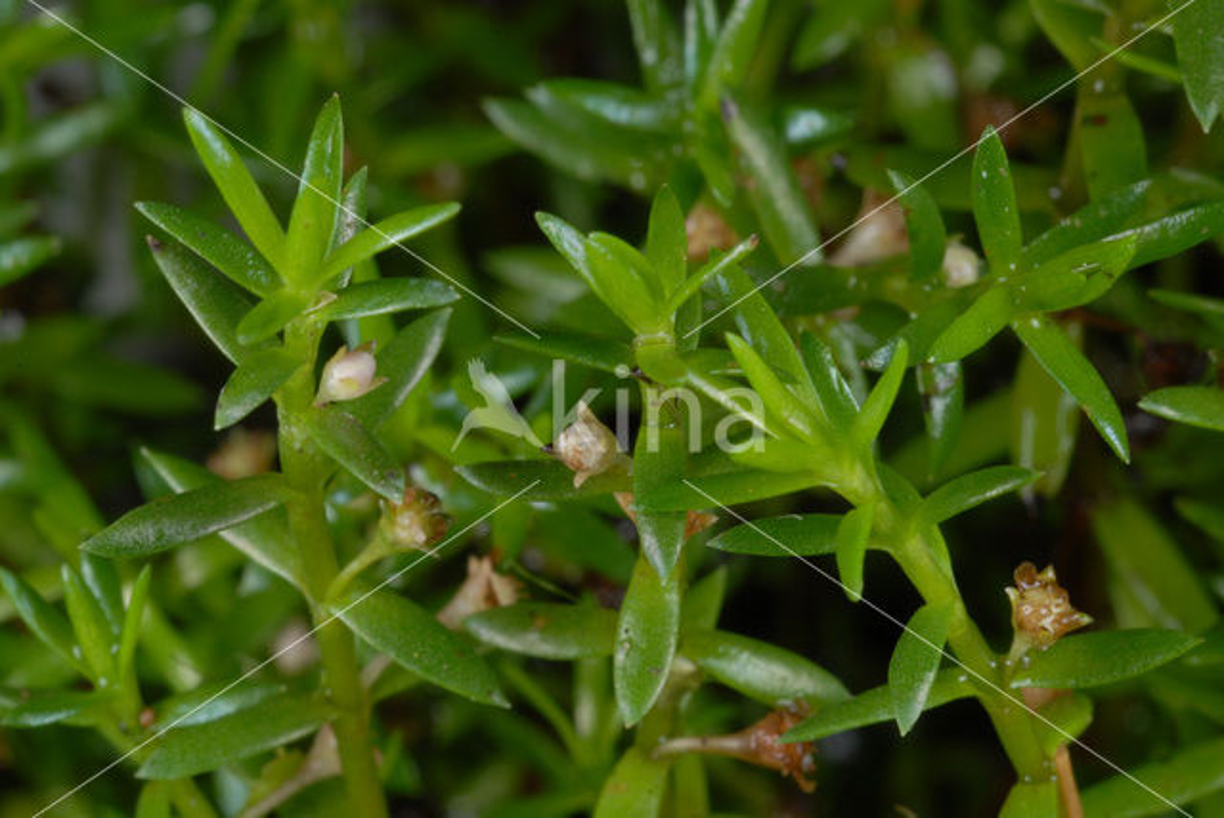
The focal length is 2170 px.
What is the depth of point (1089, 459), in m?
0.13
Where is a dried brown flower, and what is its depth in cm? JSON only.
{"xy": [758, 746], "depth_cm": 10.8}
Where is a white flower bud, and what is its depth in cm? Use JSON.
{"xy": [588, 446], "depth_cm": 10.0}
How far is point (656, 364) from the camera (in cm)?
9.8
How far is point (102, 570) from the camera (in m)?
0.11
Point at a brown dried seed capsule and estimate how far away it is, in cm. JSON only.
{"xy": [1043, 606], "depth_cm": 9.9}
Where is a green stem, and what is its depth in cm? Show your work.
Location: (961, 625)
Endpoints: (861, 469), (1049, 778)
Span in pixels = √((1049 - 861)² + (778 - 469)²) = 362 px
Actual span ≈ 1.7 cm
Distance from the camera = focal length · actual span / span in pixels = 2170 · 1.7 / 362 = 10.2 cm
